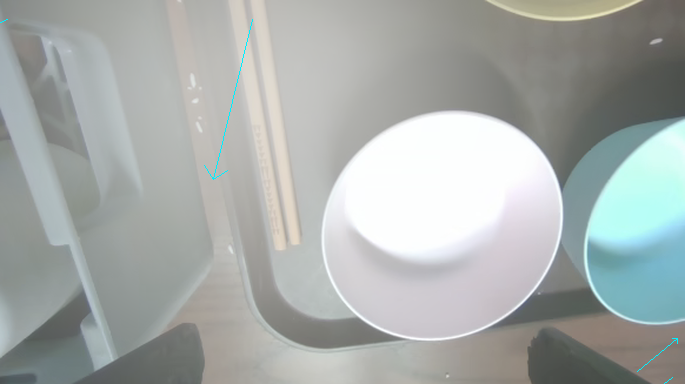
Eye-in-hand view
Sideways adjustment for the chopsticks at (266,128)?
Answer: Around 5.3 cm left.
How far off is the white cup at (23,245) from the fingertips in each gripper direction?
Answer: 12.1 cm left, 0.2 cm up and 4.4 cm forward to get there.
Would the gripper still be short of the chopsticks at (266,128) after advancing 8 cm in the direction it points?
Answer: Yes
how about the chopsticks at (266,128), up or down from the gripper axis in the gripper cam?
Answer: I'd say up.
